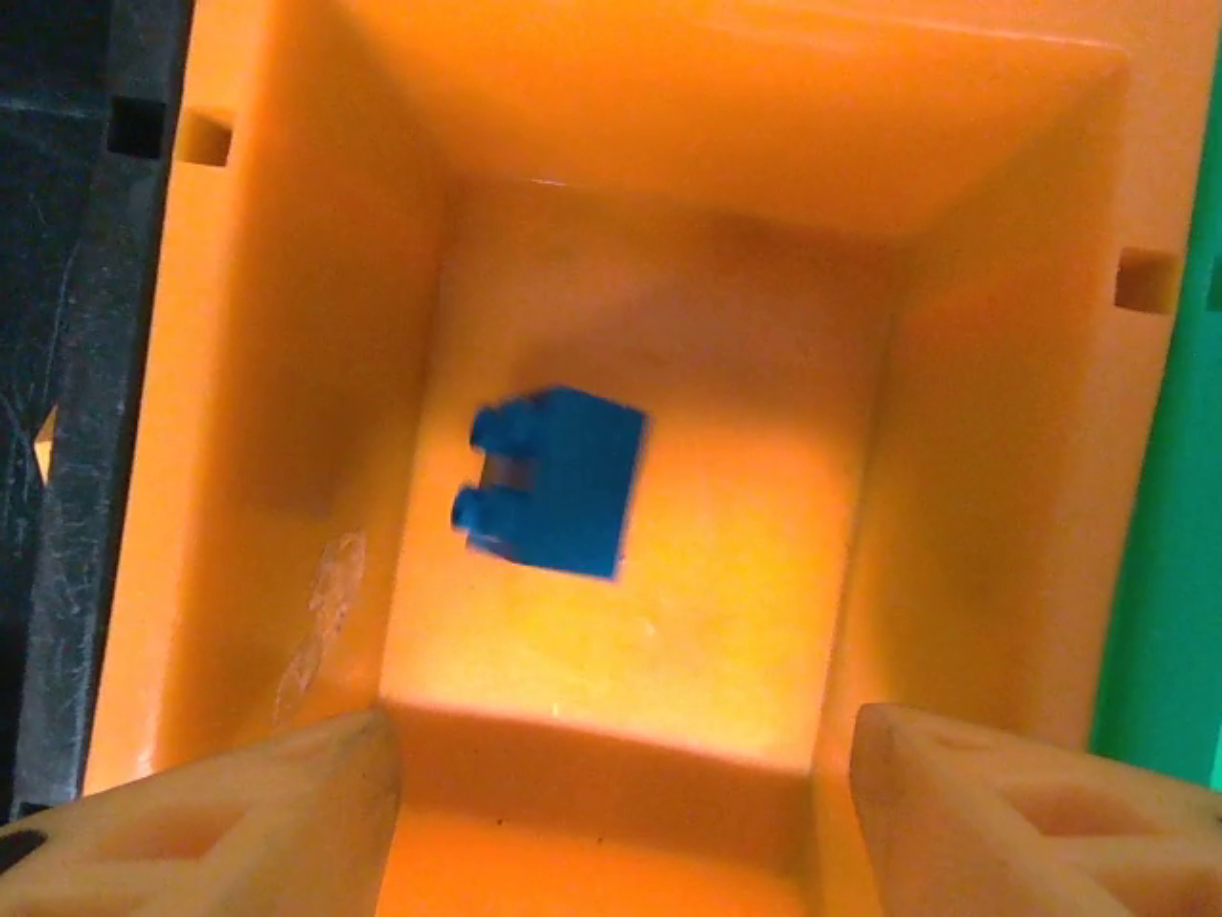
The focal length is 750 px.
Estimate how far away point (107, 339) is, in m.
0.09
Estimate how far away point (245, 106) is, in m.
0.09
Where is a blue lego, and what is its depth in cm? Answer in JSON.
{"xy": [550, 478], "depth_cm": 13.2}
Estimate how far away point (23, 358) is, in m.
0.17
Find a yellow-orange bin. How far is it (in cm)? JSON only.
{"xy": [287, 287], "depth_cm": 10.0}
